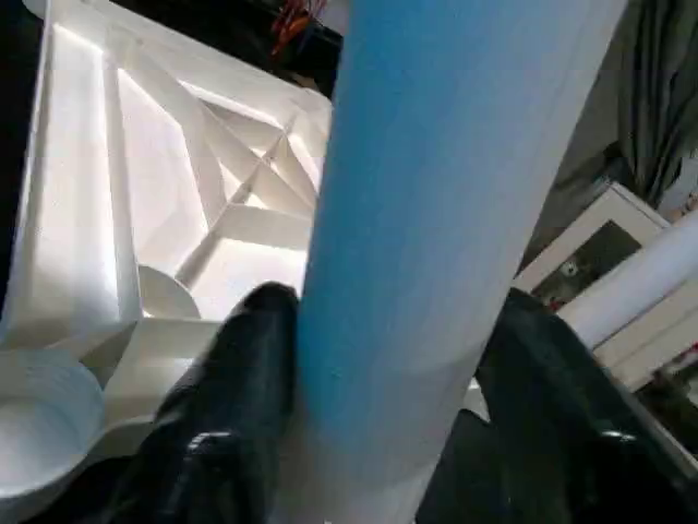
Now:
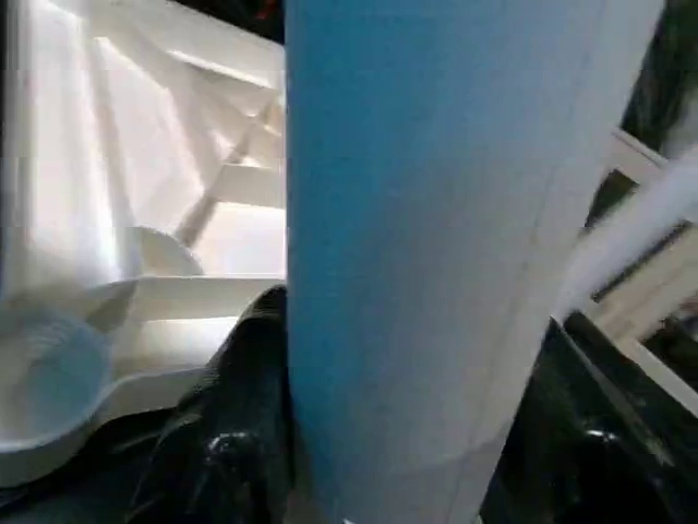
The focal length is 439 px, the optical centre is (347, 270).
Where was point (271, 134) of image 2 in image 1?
[276, 174]
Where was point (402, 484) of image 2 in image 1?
out of view
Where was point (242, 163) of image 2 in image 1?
[247, 202]
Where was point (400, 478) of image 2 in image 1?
out of view
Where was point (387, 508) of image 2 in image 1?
out of view
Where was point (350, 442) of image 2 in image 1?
out of view
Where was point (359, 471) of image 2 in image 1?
out of view
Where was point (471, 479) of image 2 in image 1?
out of view
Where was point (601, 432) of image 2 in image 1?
on the gripper
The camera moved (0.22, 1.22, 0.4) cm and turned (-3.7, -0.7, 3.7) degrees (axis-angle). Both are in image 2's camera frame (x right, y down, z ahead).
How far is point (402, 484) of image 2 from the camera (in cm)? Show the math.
Same point in image 1: out of view, so can't triangulate
Estimated depth: about 6.9 cm
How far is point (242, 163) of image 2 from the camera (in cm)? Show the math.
Same point in image 1: (247, 202)
Lens distortion: small
Without the rotation = (247, 202) rotated by (3.7, 0.7, -3.7) degrees = (246, 179)
Parallax in y = 179 - 163 = 16 px
Pixels from centre = 179 - 270 = -91 px
Depth = (focal length * move down - pixels from centre * move ahead) / parallax = (439 * 1.22 - (-91) * 0.4) / 16 = (535.58 - (-36.4)) / 16 = 571.98 / 16 = 35.7 cm
